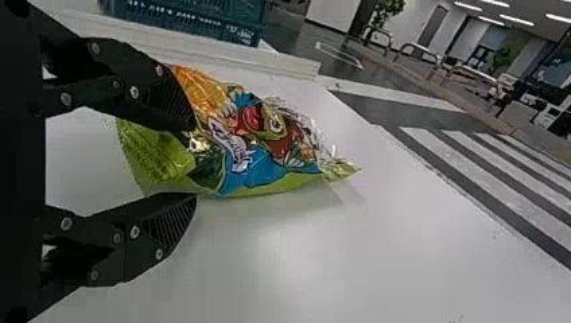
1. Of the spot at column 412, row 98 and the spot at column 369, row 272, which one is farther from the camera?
the spot at column 412, row 98
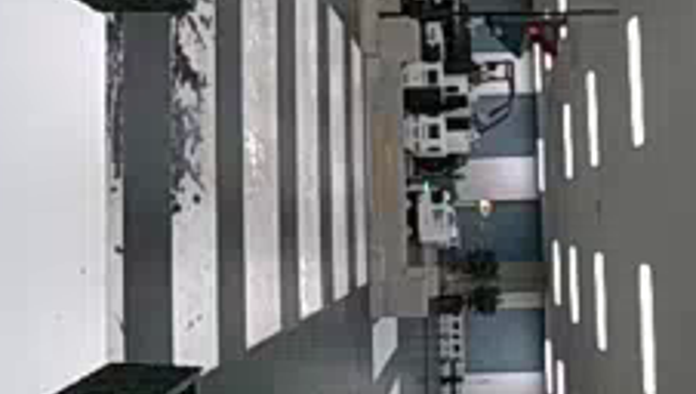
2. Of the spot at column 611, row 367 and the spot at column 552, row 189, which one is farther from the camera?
the spot at column 552, row 189
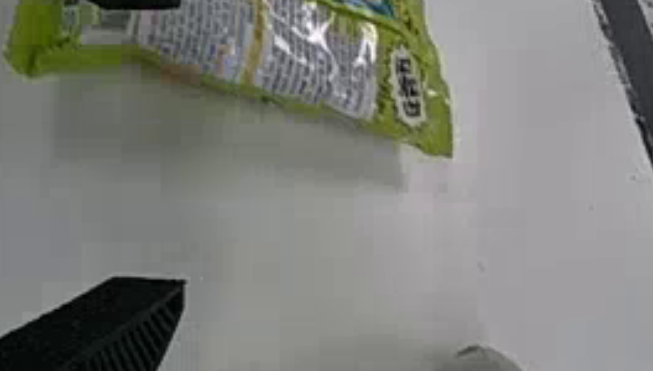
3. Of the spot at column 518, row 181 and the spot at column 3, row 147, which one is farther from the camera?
the spot at column 518, row 181
